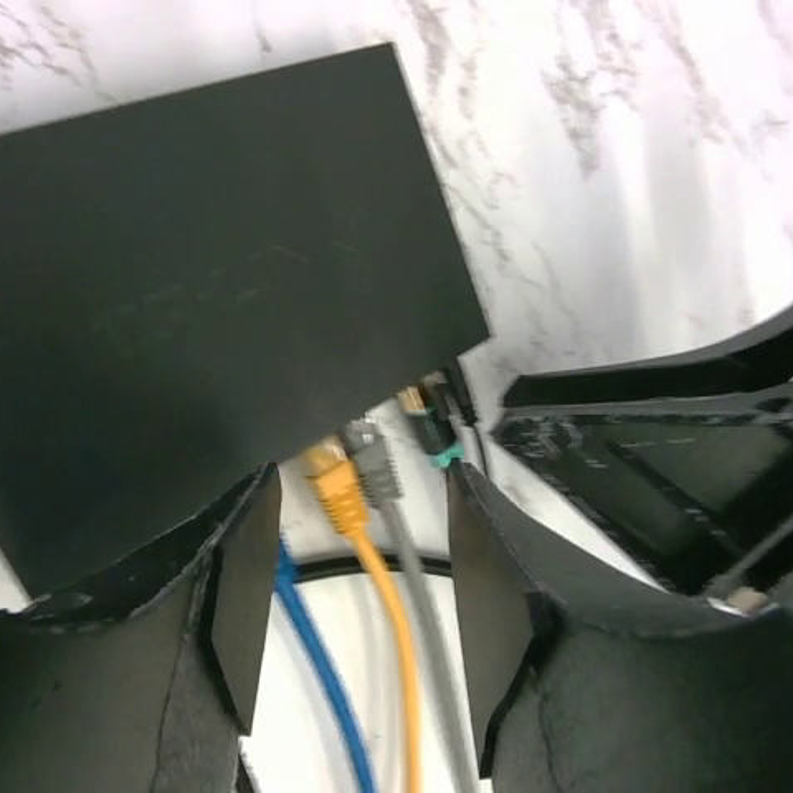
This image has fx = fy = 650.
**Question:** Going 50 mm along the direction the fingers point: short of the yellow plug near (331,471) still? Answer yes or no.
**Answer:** no

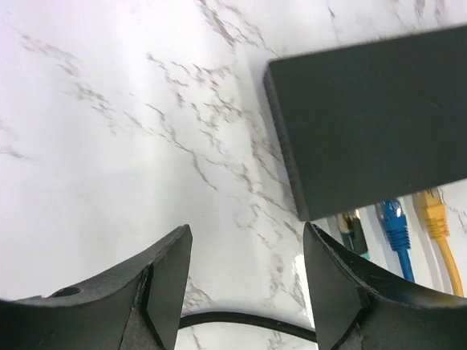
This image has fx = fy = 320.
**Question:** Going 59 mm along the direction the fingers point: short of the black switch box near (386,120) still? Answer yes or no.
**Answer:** yes

